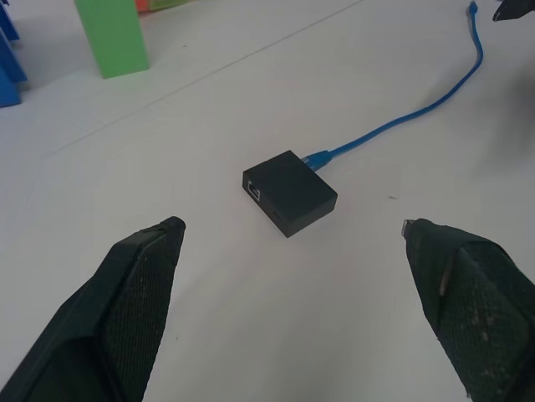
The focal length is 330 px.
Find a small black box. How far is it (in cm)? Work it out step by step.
Pixel: (288, 192)
Endpoints: (264, 162), (315, 219)
Apparent span = √((315 - 264)² + (219 - 162)²) = 76 px
Real span ≈ 5.3 cm
Depth = focal length · real span / apparent span = 330 · 5.3 / 76 = 23.0 cm
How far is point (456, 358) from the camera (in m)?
0.074
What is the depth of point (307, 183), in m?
0.222
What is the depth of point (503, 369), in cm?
6.0
